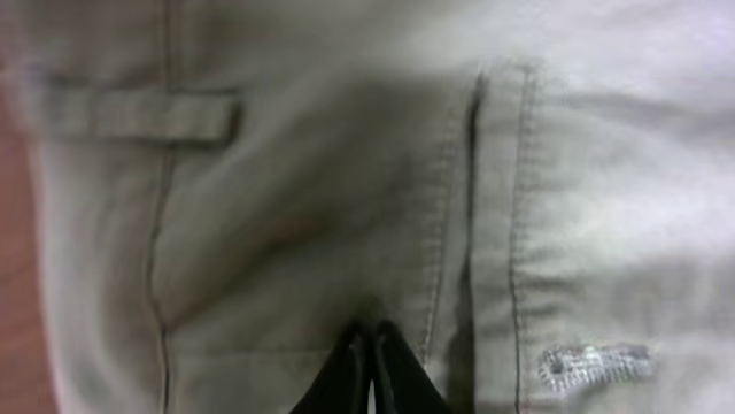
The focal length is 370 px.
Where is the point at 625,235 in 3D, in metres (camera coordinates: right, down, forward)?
(0.061, 0.007, 0.088)

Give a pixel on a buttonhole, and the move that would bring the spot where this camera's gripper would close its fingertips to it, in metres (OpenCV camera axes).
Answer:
(592, 362), offset (0.053, 0.003, -0.009)

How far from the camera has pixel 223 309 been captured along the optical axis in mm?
95

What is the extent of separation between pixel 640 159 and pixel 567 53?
31 millimetres

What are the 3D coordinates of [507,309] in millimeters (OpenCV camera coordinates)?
(31, 23, 85)

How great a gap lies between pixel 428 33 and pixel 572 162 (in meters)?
0.046

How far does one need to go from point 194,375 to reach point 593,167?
112mm

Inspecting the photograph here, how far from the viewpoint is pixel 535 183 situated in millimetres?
88

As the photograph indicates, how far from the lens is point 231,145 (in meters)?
0.091

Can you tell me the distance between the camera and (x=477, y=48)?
88mm

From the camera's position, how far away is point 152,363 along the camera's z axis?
0.096m

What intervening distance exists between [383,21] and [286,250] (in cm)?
6.0

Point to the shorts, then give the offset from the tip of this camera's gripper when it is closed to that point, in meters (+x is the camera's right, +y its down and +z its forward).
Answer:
(287, 207), offset (-0.019, -0.034, -0.004)

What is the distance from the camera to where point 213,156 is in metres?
0.092

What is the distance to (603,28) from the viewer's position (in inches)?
3.43

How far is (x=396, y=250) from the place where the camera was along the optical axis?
0.296 ft
